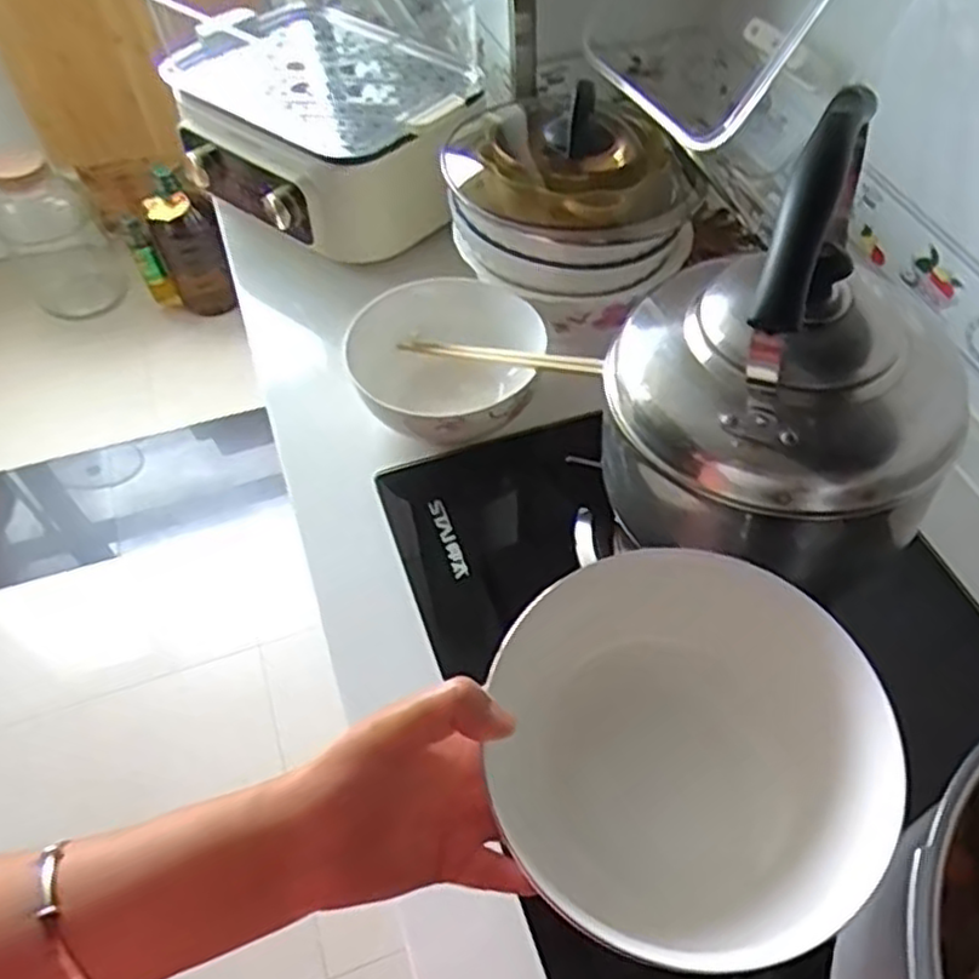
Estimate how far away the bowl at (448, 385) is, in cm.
76.5
